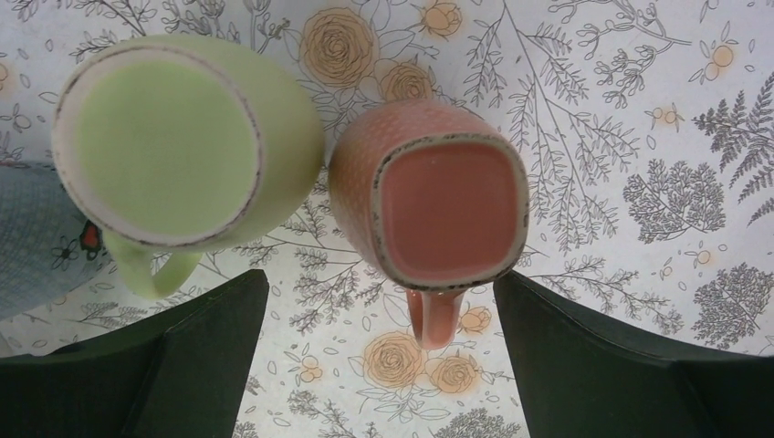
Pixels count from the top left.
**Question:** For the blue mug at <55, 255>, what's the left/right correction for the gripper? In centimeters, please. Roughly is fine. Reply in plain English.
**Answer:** 14 centimeters to the left, approximately.

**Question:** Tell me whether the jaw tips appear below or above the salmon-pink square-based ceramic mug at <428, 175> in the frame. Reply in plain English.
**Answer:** The jaw tips appear below the salmon-pink square-based ceramic mug at <428, 175> in the frame.

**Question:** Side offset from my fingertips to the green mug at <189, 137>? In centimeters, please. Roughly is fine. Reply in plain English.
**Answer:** About 5 centimeters to the left.

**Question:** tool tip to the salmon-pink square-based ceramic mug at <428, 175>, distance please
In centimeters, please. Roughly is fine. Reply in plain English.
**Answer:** Estimated at 5 centimeters.

